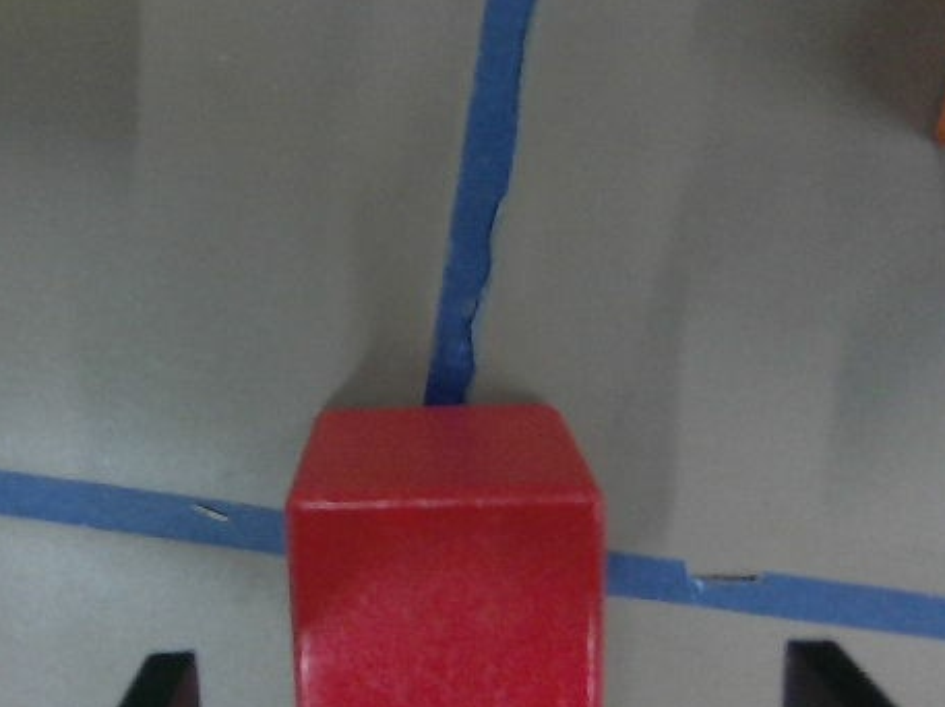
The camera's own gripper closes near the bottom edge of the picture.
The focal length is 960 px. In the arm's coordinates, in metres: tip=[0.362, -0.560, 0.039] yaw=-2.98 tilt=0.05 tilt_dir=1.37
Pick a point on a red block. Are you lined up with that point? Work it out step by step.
Red block: at (447, 546)
Spot straight below the gripper: (486, 673)
Error right in the picture ≈ -0.007 m
Error up in the picture ≈ 0.026 m
Picture right, in the arm's axes = (cos(yaw), sin(yaw)) = (cos(-2.98), sin(-2.98)) = (-0.987, -0.161)
Picture up, in the arm's axes = (-sin(yaw), cos(yaw)) = (0.161, -0.987)
Move = error right × picture right + error up × picture up = -0.007 × (-0.987, -0.161) + 0.026 × (0.161, -0.987) = (0.011, -0.025) m
New position = tip + move = (0.362, -0.560) + (0.011, -0.025) = (0.373, -0.585) m
Length of the move = √(0.011² + (-0.025)²) = 0.027 m
Lined up (within 0.02 m)? 0.027 ≥ 0.02, so no
